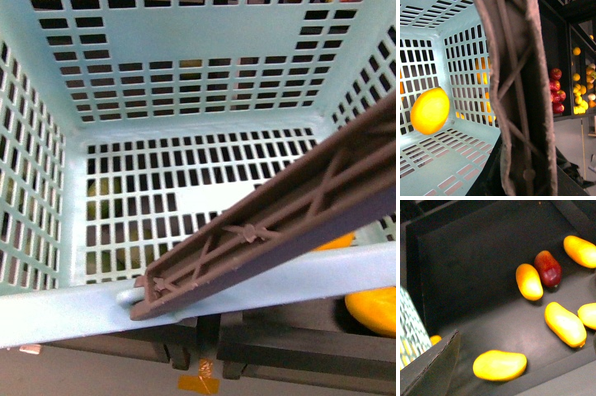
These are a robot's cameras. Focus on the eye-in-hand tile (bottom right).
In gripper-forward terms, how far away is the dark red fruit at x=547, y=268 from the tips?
34.0 centimeters
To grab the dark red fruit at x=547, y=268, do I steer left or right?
right
